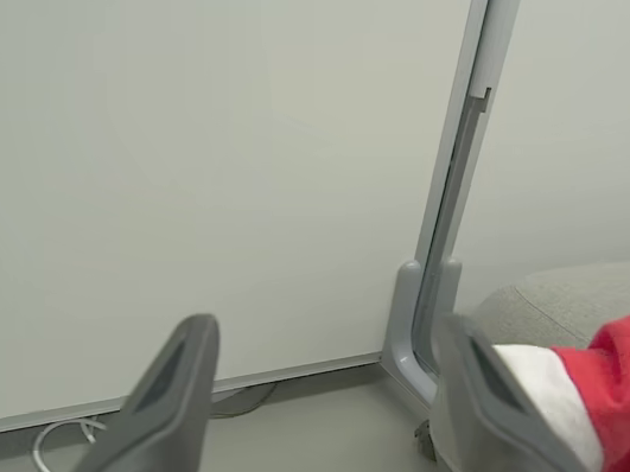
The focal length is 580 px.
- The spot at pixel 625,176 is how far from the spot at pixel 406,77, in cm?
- 49.6 cm
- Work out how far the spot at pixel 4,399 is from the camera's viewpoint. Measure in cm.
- 68.3 cm
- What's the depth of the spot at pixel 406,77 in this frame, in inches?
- 29.3 in
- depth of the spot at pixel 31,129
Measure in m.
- 0.592 m
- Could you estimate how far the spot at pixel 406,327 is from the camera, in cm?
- 91.2 cm
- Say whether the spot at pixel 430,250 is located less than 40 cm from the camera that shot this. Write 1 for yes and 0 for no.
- 0
